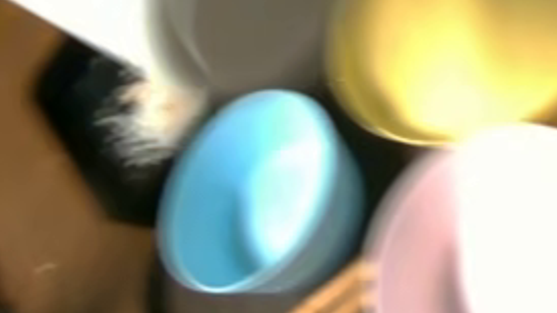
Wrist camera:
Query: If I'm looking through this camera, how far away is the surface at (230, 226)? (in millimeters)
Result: 418
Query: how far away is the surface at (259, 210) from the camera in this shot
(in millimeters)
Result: 416
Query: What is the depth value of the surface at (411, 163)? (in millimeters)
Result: 358
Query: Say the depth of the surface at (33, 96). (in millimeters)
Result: 686
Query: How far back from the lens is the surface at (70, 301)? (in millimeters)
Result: 515
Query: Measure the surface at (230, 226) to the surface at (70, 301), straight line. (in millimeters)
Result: 172
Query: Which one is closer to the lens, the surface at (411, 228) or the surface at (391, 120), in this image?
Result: surface at (411, 228)
